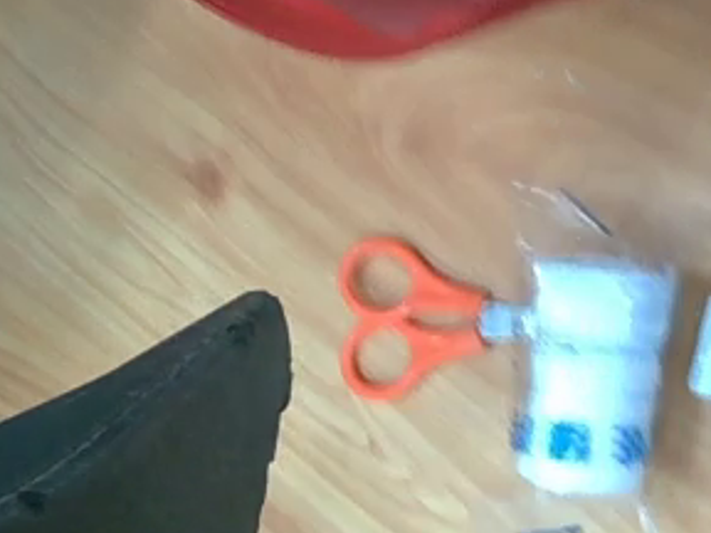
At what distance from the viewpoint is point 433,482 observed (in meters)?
0.298

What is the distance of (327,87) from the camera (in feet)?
1.061

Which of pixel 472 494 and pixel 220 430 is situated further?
pixel 472 494

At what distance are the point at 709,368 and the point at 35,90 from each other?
256mm

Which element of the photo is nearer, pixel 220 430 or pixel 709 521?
pixel 220 430

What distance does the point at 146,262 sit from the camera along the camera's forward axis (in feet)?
1.179

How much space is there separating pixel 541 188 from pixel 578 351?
5.9 cm

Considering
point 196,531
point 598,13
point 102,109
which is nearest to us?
point 196,531

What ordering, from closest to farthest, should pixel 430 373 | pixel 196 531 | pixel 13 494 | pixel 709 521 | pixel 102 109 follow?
pixel 13 494 → pixel 196 531 → pixel 709 521 → pixel 430 373 → pixel 102 109

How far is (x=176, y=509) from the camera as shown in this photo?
114 millimetres

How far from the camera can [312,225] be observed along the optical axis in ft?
1.064

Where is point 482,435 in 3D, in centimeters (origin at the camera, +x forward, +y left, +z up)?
(29.0, -3.5, -4.6)

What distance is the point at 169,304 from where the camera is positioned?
1.161ft

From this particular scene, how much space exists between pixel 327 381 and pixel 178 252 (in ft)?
0.227

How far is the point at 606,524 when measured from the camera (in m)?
0.270

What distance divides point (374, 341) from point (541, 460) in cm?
7.9

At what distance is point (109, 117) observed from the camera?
371 millimetres

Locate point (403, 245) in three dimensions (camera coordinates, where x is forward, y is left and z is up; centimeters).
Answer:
(30.3, -1.4, 0.6)

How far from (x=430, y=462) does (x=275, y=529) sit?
0.057 meters

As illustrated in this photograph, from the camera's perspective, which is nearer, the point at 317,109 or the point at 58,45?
the point at 317,109

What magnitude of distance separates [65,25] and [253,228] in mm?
111

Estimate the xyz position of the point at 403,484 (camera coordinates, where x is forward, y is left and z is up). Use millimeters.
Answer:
(304, -15, -61)

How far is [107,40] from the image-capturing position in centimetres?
37.4
